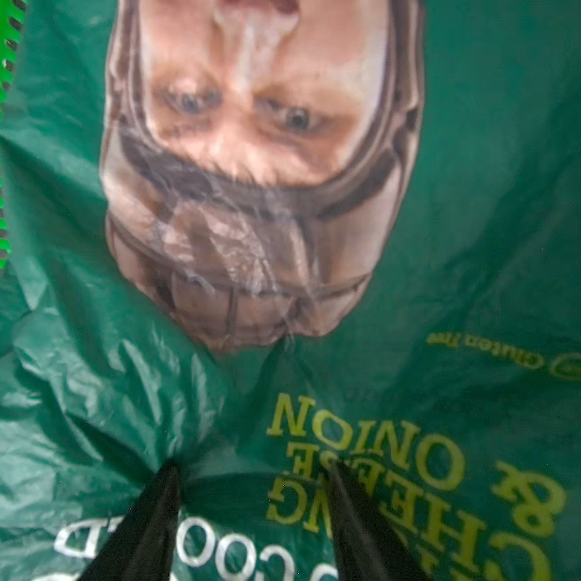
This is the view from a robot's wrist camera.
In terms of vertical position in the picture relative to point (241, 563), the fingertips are further up.
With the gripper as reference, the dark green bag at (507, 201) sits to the right.
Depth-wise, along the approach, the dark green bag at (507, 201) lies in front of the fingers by 2.6cm.
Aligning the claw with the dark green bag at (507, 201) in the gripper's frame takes 6.7cm right and 7.0cm up.
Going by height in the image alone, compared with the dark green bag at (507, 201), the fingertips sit lower.
